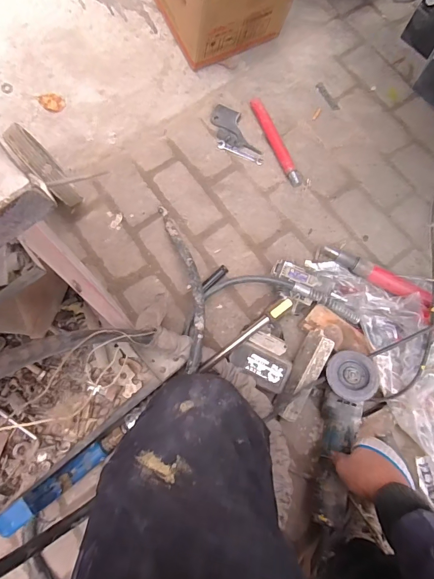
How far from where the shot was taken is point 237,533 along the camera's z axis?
38.7 centimetres

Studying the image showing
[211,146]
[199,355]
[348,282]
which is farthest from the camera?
[211,146]

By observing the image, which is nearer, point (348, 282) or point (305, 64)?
point (348, 282)

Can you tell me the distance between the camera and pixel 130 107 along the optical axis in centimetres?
88.3

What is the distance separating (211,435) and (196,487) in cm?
5.7

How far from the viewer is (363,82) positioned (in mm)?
936

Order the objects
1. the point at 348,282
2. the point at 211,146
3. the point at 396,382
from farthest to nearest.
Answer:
1. the point at 211,146
2. the point at 348,282
3. the point at 396,382

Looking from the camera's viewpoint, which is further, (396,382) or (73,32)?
(73,32)

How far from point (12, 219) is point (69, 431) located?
1.728 feet

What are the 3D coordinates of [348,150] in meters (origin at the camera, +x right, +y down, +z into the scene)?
(0.318, -0.337, 0.886)

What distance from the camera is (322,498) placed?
2.045 ft

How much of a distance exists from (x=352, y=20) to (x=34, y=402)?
1212mm

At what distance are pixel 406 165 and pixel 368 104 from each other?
0.195m

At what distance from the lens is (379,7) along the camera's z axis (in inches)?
39.49

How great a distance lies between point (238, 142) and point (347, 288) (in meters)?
0.424

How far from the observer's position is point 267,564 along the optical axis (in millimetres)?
369

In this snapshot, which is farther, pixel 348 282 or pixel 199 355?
pixel 348 282

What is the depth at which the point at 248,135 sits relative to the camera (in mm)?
887

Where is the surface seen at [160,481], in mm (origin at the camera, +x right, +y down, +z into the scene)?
(-63, 214, 417)

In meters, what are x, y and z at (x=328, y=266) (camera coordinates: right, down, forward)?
(0.240, -0.050, 0.795)

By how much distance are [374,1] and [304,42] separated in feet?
0.836

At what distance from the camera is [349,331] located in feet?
2.414

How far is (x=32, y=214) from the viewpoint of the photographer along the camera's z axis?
0.655ft
